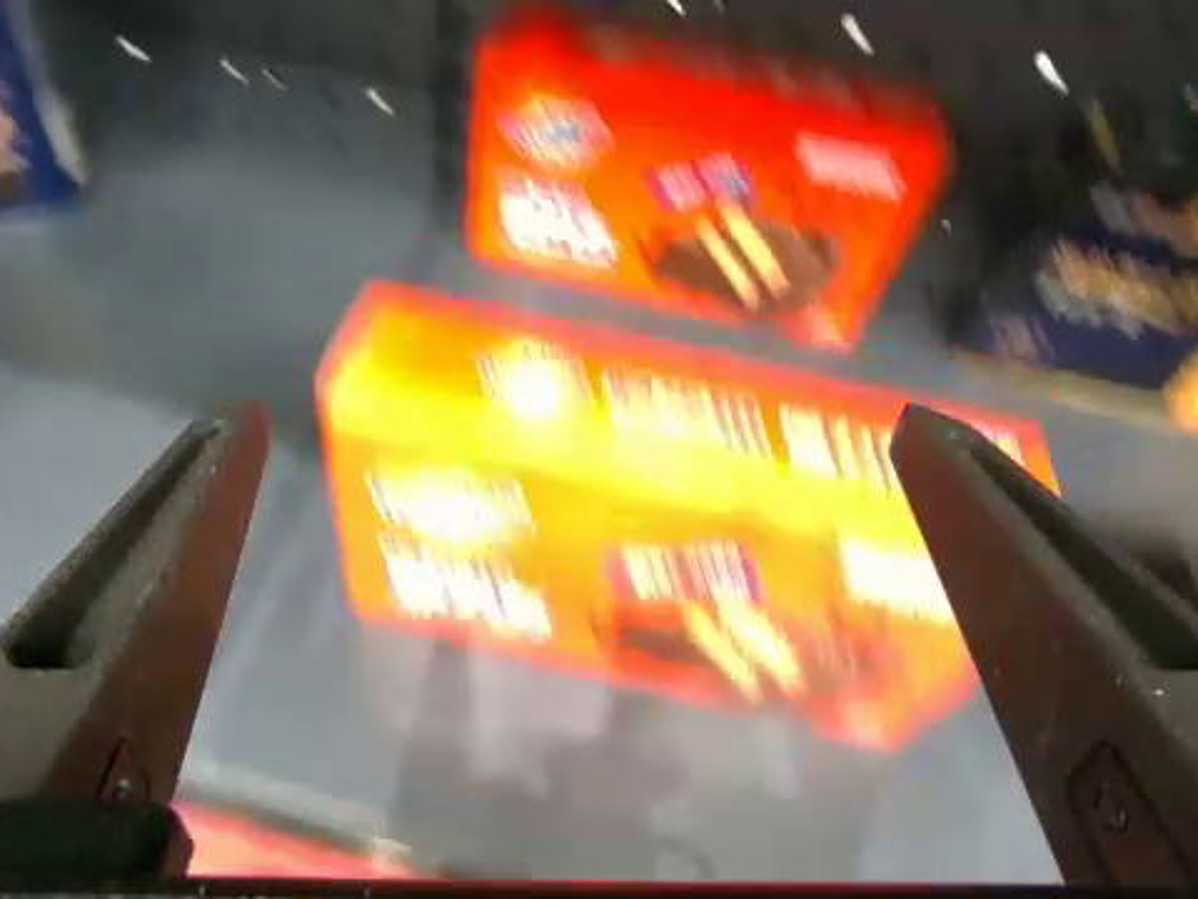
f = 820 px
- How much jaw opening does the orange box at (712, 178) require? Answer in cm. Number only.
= 10.5
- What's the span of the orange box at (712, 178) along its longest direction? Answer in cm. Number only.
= 18.4
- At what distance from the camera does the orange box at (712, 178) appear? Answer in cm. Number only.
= 32.5
